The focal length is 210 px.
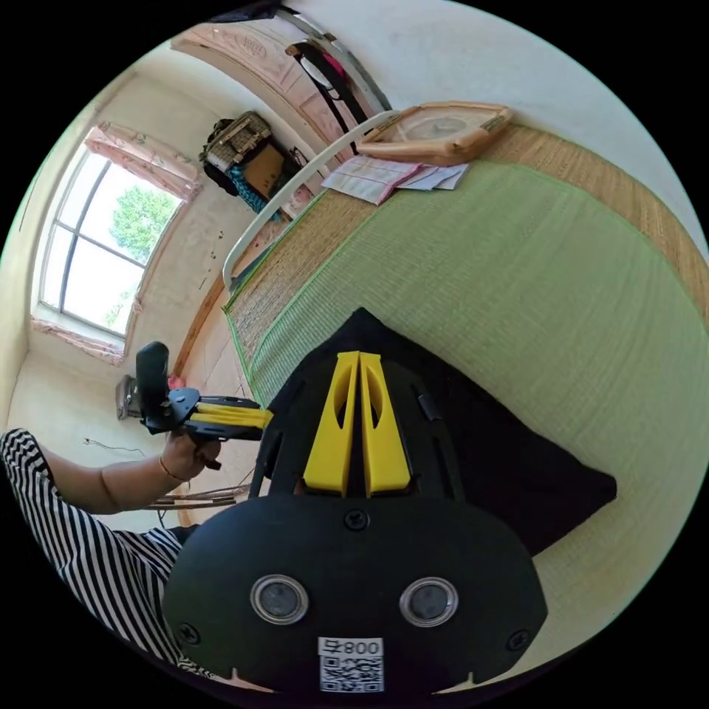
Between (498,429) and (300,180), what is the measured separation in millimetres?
841

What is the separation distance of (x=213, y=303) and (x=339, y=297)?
3.23 m

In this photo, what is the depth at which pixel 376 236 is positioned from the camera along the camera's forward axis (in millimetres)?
394

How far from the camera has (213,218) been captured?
1.87 meters

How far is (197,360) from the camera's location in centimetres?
253.5

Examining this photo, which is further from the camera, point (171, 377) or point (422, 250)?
point (171, 377)

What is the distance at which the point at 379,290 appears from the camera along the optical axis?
35.5cm

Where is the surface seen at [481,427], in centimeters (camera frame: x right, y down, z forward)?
(14.7, 7.7, 21.3)

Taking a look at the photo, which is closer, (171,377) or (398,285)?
(398,285)

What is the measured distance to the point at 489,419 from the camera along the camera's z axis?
21.4 cm

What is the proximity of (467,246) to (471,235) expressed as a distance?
26 millimetres

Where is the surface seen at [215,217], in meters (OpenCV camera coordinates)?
(-1.779, -1.817, 1.863)

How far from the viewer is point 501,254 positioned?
0.25m

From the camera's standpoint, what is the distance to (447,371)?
0.848ft

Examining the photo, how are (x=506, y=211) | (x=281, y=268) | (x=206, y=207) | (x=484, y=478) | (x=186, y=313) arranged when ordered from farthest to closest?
(x=186, y=313) → (x=206, y=207) → (x=281, y=268) → (x=506, y=211) → (x=484, y=478)

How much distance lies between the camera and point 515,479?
174mm

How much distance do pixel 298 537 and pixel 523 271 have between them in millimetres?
370

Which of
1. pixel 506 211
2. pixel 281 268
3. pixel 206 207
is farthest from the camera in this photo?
pixel 206 207

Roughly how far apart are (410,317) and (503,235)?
0.721 ft

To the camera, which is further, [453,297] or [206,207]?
[206,207]

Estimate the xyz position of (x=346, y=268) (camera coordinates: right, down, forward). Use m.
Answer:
(-0.022, -0.198, 0.411)

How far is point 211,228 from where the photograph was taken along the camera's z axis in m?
1.94

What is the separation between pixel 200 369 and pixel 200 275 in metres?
1.33
